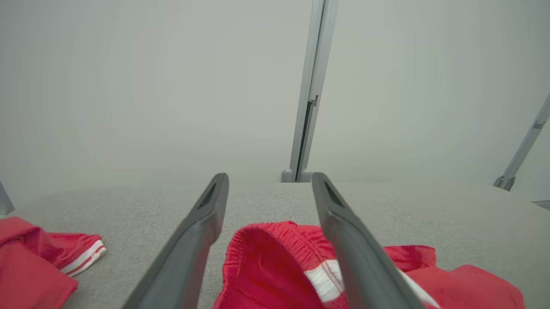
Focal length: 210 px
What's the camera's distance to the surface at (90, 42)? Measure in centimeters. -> 51.1
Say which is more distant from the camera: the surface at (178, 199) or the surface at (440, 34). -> surface at (440, 34)
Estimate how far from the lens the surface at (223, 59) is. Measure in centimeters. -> 58.1
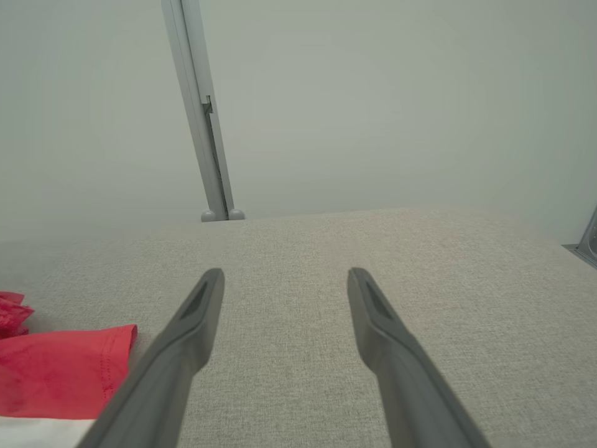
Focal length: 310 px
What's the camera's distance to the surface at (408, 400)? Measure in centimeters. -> 6.2
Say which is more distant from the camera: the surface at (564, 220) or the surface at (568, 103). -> surface at (564, 220)
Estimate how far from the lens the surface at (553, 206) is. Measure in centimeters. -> 80.2
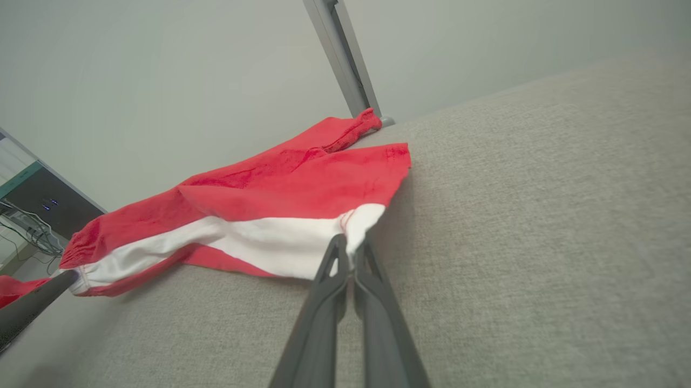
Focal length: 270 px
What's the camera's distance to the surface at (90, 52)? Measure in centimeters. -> 56.1
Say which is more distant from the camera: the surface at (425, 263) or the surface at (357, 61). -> surface at (357, 61)
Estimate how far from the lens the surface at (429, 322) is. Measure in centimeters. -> 12.3
